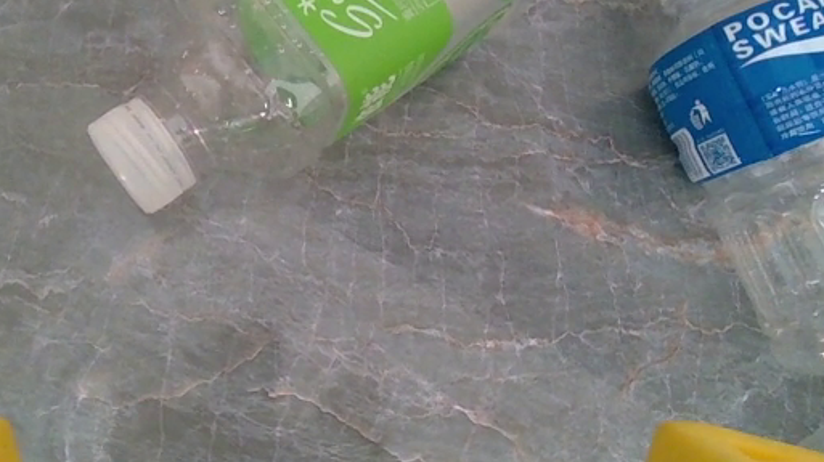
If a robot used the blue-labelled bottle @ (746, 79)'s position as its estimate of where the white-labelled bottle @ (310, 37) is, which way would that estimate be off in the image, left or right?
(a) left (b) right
(b)
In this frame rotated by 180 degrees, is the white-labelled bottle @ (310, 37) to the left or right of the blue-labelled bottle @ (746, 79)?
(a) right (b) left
(a)
